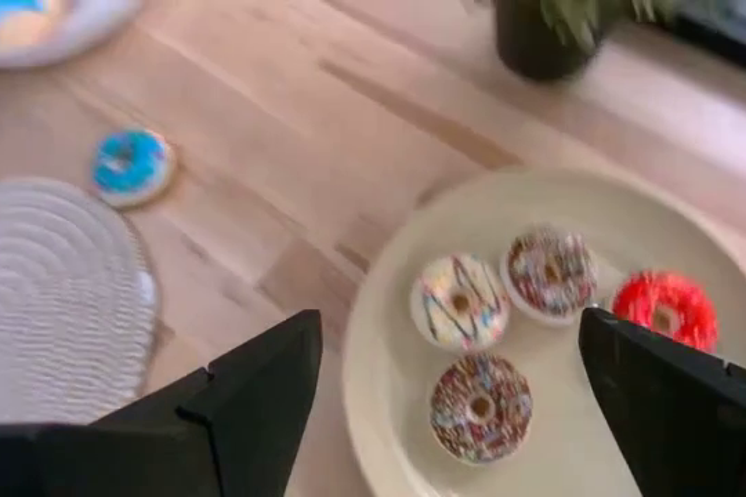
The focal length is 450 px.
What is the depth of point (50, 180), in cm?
27.5
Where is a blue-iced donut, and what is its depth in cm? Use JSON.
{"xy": [136, 156], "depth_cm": 26.5}
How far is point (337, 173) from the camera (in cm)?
27.1
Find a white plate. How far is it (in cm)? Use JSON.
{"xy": [568, 463], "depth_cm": 22.2}
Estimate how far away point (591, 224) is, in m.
0.242
